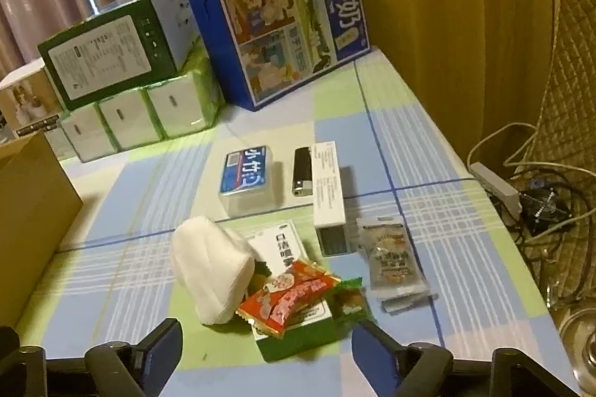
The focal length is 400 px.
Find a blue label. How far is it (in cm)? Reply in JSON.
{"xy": [245, 170], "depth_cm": 42.6}
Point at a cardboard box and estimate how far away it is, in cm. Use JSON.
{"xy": [140, 39], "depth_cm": 49.4}
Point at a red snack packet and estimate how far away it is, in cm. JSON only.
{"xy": [304, 282], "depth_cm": 28.1}
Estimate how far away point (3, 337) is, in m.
0.170
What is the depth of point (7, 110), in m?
0.590
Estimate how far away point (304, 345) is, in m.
0.283
